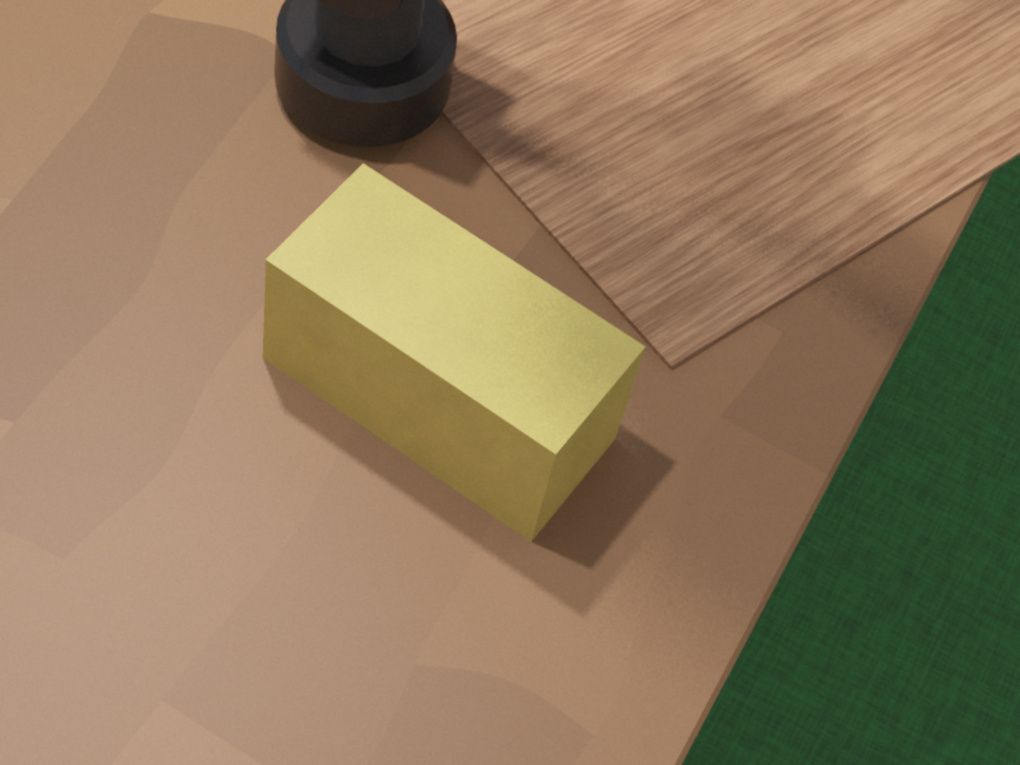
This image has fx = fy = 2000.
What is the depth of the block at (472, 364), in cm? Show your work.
Actual span ≈ 13.7 cm
Endpoints: (288, 238), (601, 453)
Span in the image = √((601 − 288)² + (453 − 238)²) = 380 px
Distance from the camera = focal length × actual span ÷ span in the image = 2000 × 13.7 ÷ 380 = 72.1 cm
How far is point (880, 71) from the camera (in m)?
0.85
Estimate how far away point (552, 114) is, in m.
0.82
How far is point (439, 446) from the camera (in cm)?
70.8
